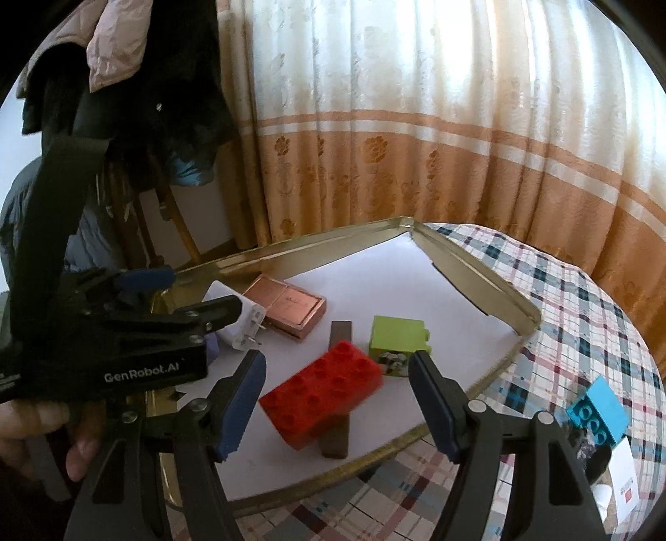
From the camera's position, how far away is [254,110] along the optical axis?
0.82 meters

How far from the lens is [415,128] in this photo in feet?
1.67

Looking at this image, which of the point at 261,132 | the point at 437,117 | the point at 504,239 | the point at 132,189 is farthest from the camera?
the point at 261,132

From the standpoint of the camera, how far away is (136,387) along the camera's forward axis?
0.262ft

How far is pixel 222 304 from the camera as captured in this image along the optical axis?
5.72 inches

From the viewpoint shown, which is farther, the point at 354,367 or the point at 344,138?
the point at 344,138

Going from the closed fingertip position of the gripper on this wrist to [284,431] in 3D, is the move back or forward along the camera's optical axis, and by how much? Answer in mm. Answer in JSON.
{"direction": "back", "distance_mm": 41}

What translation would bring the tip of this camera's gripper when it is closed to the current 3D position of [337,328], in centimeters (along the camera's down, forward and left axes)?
(-0.6, 5.7, 0.0)

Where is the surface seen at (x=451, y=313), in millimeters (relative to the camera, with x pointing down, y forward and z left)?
(26, 226, -110)

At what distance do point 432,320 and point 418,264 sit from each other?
0.256ft

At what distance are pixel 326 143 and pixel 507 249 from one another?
2.006ft

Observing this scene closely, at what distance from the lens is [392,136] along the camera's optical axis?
2.010 ft

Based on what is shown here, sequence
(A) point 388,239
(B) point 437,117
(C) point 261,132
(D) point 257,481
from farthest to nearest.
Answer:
1. (C) point 261,132
2. (B) point 437,117
3. (A) point 388,239
4. (D) point 257,481

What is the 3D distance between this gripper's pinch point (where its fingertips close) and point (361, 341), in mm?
77

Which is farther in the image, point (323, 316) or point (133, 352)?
point (323, 316)

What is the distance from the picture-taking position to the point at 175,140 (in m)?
0.53

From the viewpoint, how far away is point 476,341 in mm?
197

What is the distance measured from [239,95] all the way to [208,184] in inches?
20.37

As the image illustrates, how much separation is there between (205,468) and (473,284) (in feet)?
0.84

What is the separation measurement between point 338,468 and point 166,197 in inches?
35.94

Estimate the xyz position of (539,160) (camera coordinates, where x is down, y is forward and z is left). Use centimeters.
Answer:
(-25.9, 35.1, -41.8)

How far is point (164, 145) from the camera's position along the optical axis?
52.7cm

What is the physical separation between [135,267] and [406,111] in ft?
3.26

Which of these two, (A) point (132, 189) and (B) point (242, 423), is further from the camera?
(A) point (132, 189)

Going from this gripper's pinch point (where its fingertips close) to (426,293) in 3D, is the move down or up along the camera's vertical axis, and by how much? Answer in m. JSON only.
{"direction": "up", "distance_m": 0.030}

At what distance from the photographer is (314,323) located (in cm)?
20.9

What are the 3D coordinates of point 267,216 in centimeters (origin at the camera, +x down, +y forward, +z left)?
(-32.8, 112.8, 31.7)
